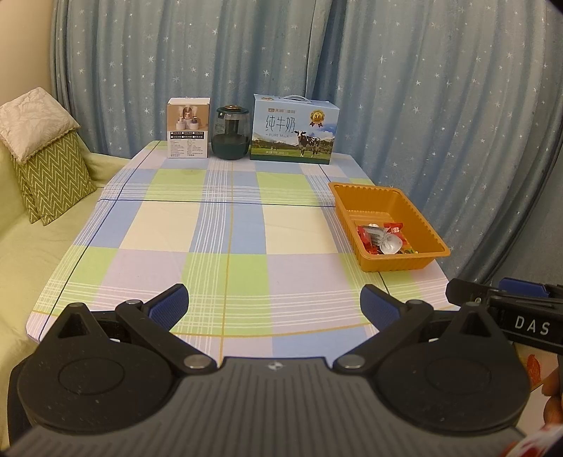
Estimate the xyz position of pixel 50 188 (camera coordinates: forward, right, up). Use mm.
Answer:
(891, -1053, 160)

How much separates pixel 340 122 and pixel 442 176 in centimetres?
56.6

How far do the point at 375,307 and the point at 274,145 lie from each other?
763mm

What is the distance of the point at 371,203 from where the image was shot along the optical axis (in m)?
0.65

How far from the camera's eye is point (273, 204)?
0.64 metres

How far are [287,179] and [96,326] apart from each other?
713 millimetres

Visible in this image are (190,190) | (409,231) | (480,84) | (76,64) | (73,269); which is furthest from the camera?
(76,64)

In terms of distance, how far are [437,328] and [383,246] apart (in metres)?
0.45

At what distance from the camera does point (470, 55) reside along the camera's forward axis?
677 mm

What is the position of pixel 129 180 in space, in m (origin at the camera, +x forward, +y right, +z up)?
(0.654, -0.409, 0.120)

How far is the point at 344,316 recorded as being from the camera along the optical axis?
1.294ft

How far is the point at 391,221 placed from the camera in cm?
63.9

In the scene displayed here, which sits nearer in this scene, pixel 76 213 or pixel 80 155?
pixel 76 213

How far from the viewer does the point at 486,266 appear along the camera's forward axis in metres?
1.11

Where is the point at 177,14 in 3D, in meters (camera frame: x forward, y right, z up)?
(0.802, -0.419, 0.896)

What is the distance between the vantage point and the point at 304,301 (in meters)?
0.41

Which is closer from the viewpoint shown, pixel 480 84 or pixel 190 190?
pixel 190 190

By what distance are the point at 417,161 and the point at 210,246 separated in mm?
932

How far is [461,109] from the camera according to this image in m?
0.84

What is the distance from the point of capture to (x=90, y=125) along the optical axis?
3.863 ft

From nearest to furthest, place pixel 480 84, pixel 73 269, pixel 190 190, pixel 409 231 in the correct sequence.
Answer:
pixel 73 269 → pixel 409 231 → pixel 190 190 → pixel 480 84

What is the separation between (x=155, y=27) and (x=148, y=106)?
396 mm

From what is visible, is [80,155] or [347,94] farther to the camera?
[80,155]
